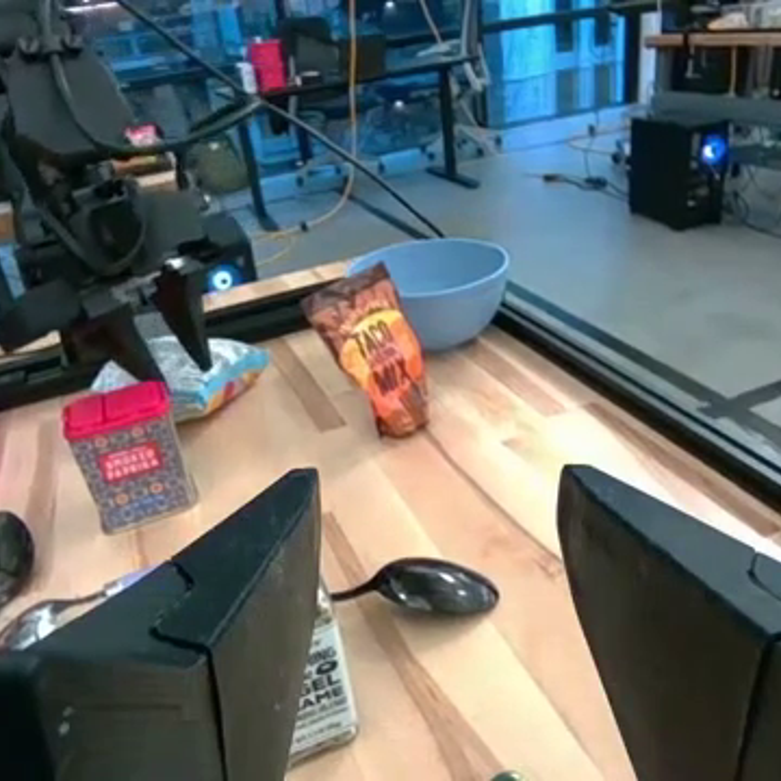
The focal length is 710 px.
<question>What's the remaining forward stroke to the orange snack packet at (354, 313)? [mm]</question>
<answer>399 mm.</answer>
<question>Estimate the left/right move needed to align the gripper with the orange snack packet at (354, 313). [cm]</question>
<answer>Left: 3.5 cm.</answer>
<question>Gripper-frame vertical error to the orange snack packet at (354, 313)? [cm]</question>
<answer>Down: 7.6 cm.</answer>
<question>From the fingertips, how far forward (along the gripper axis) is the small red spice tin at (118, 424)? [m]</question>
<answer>0.307 m.</answer>
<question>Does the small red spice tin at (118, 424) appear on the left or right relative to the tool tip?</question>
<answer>Left.</answer>
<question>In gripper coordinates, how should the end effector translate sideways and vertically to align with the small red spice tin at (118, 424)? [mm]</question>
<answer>Left: 179 mm / down: 122 mm.</answer>
